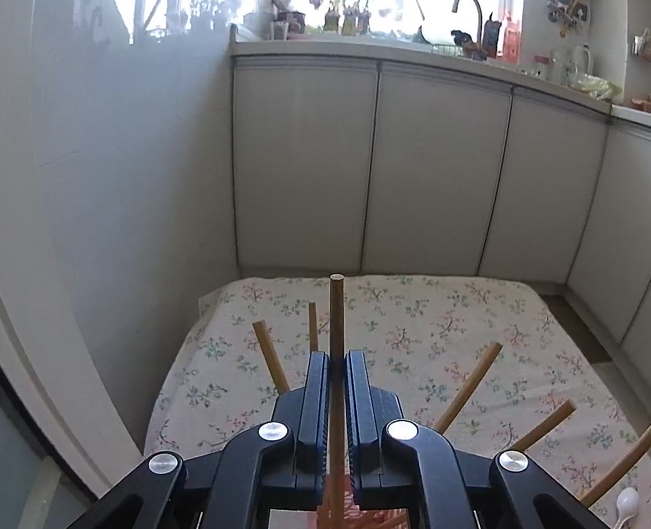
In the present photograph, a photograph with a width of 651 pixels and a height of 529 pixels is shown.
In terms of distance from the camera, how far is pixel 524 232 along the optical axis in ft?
3.510

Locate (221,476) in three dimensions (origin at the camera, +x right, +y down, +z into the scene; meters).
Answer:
(-0.022, 0.044, 0.063)

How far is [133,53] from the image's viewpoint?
0.404 m

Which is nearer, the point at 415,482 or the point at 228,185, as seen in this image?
the point at 415,482

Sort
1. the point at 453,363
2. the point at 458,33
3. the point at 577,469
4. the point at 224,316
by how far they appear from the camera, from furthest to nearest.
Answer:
the point at 458,33 → the point at 224,316 → the point at 453,363 → the point at 577,469

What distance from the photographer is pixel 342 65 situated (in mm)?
861

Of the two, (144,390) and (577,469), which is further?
(144,390)

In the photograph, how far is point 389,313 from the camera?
0.561 metres

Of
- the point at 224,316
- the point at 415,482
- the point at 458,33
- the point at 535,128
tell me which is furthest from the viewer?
the point at 458,33

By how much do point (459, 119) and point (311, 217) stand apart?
1.738 feet

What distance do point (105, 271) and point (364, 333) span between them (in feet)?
1.261

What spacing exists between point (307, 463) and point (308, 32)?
1610mm

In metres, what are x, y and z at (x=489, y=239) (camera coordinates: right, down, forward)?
(0.539, -0.082, 1.087)

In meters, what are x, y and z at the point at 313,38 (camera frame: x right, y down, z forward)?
(-0.057, -0.937, 1.273)

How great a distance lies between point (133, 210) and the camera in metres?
0.496

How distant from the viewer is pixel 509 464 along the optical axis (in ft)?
0.204

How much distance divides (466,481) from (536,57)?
5.790 feet

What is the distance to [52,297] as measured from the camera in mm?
183

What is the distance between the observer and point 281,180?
40.22 inches

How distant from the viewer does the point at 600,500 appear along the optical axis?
0.806 feet

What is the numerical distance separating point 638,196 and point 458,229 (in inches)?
24.34

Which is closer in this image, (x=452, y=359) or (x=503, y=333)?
(x=452, y=359)

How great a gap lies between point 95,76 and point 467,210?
102.0cm
